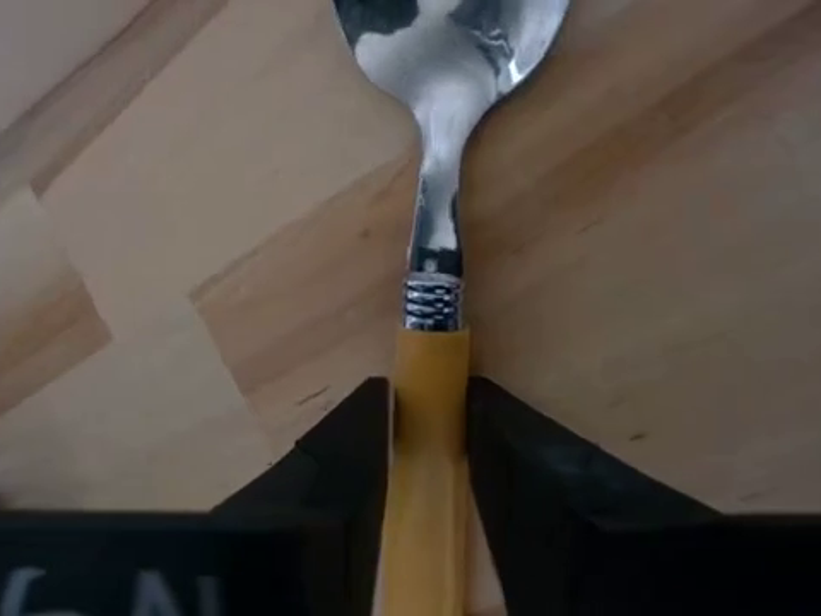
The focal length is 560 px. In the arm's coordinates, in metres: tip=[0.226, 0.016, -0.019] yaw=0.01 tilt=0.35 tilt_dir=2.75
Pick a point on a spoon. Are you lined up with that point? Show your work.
Spoon: at (447, 52)
Spot straight below the gripper: (436, 409)
Error right in the picture ≈ 0.003 m
Error up in the picture ≈ 0.064 m
Picture right, in the arm's axes = (cos(yaw), sin(yaw)) = (cos(0.01), sin(0.01)) = (1.000, 0.010)
Picture up, in the arm's axes = (-sin(yaw), cos(yaw)) = (-0.010, 1.000)
Move = error right × picture right + error up × picture up = 0.003 × (1.000, 0.010) + 0.064 × (-0.010, 1.000) = (0.002, 0.064) m
Goal = tip + move = (0.226, 0.016) + (0.002, 0.064) = (0.228, 0.080) m
Distance to move = √(0.002² + 0.064²) = 0.064 m
Lined up (within 0.02 m)? 0.064 ≥ 0.02, so no
